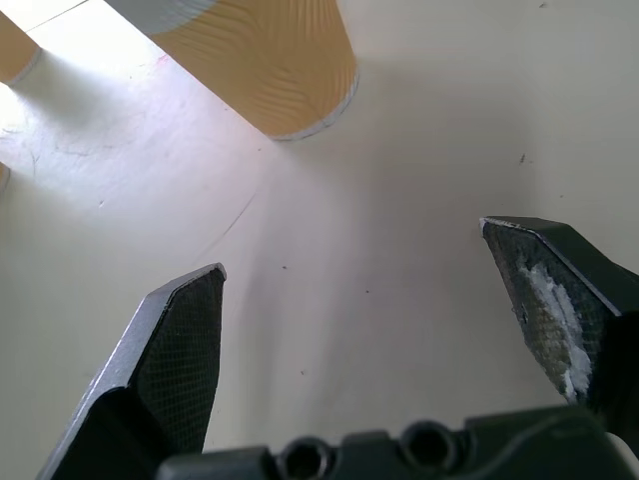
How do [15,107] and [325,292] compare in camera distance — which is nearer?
[325,292]

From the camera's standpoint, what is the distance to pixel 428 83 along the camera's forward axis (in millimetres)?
140

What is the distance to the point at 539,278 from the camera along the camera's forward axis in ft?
0.248

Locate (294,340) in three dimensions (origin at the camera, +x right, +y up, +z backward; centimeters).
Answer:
(-0.6, -3.1, -12.1)

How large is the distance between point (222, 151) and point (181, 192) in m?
0.025

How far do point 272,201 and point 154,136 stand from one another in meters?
0.083

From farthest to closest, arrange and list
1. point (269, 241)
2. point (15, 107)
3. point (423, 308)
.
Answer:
point (15, 107)
point (269, 241)
point (423, 308)

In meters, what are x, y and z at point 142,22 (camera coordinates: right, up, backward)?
(-0.046, 0.058, -0.104)

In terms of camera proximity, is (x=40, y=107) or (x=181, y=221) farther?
(x=40, y=107)

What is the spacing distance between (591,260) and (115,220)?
175 mm

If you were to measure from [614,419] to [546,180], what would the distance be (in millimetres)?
70

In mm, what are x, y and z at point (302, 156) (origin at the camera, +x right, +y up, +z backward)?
(-5, 31, -150)

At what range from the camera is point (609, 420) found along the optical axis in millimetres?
63

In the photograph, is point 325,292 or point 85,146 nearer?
point 325,292

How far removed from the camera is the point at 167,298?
76 millimetres

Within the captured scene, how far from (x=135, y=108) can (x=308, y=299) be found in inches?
5.94

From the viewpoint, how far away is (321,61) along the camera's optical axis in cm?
13.2

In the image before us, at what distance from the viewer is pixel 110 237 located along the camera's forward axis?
172mm

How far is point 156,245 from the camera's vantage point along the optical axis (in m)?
0.159

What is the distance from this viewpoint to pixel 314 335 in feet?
0.391

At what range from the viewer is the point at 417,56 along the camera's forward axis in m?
0.147

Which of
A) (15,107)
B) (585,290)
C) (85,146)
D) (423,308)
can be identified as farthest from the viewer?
(15,107)

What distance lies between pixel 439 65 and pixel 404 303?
8.8 cm
